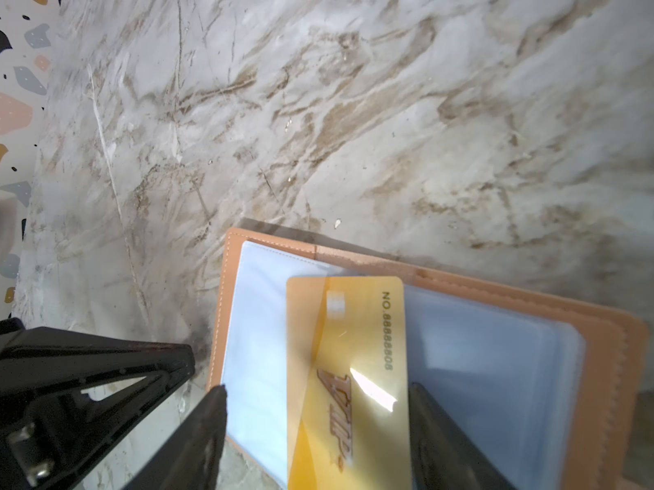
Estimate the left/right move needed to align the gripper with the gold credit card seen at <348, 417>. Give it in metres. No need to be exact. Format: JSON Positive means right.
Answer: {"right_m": 0.01}
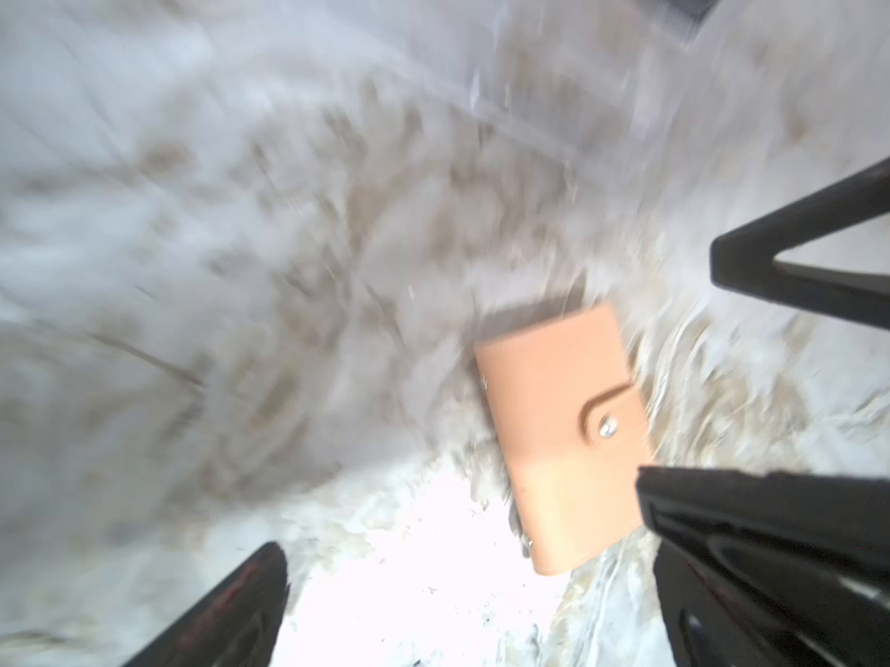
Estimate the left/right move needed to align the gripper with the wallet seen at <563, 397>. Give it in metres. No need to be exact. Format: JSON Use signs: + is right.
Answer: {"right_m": 0.04}
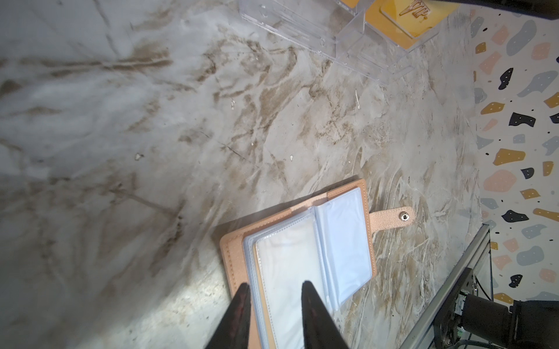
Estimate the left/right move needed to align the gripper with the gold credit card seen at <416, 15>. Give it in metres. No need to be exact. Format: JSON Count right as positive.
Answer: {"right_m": 0.13}
